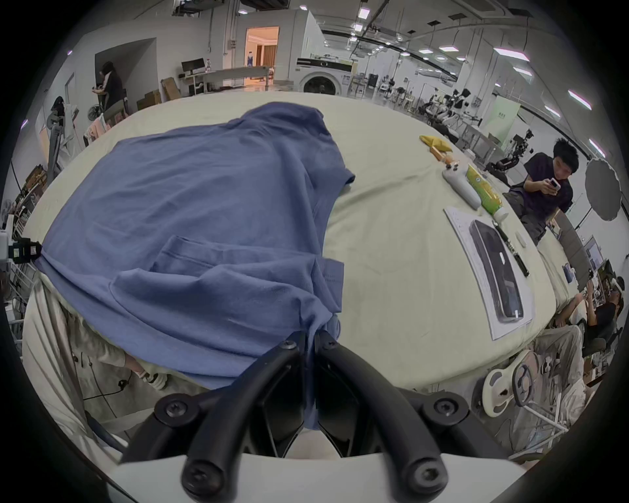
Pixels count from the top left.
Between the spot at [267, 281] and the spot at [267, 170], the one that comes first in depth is the spot at [267, 281].
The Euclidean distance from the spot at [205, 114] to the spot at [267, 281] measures 0.574 m.
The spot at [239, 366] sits 0.147 m from the camera.
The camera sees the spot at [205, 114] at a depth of 0.400 m.
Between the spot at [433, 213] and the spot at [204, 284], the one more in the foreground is the spot at [204, 284].
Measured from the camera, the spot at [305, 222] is 0.187 m away.
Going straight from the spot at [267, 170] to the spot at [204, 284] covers 0.171 m.
